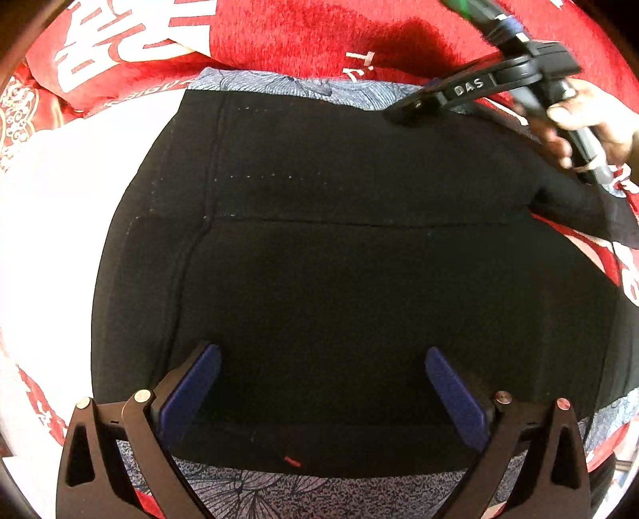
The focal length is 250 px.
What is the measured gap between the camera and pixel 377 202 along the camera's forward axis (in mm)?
142

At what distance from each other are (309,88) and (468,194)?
0.546ft

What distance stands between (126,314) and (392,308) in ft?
0.478

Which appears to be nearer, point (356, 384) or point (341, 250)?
point (356, 384)

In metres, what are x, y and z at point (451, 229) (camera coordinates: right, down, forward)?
(0.082, -0.027, 0.141)

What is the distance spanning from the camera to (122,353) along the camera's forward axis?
97mm

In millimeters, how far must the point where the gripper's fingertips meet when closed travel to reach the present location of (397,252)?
62

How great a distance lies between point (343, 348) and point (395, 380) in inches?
1.20

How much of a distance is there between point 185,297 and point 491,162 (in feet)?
0.833

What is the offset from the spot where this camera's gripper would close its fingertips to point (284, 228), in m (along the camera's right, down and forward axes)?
(-0.020, -0.058, 0.001)

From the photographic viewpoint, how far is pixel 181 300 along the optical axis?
112 millimetres

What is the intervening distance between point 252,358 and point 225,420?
35 mm

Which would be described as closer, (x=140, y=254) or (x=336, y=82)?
(x=140, y=254)

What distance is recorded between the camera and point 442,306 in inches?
4.82

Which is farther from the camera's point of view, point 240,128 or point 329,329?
point 240,128

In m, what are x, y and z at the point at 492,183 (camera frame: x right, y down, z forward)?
(0.139, -0.072, 0.158)

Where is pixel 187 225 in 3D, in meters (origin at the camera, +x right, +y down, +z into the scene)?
(-0.077, -0.027, 0.126)

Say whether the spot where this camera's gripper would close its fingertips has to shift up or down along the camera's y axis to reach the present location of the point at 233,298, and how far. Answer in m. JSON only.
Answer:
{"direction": "up", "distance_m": 0.021}

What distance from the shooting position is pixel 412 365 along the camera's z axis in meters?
0.111

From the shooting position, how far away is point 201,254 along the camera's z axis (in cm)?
12.2

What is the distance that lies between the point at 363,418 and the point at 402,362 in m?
0.033

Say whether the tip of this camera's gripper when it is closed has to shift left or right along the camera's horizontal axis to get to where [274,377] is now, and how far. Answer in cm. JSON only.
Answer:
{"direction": "left", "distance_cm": 2.2}

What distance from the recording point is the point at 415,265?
0.131 meters

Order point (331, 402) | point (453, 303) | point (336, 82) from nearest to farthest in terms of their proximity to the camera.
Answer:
1. point (331, 402)
2. point (453, 303)
3. point (336, 82)

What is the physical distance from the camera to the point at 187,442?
0.089m

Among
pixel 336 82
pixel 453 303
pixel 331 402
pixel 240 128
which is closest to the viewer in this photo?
pixel 331 402

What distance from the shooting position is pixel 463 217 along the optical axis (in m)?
0.145
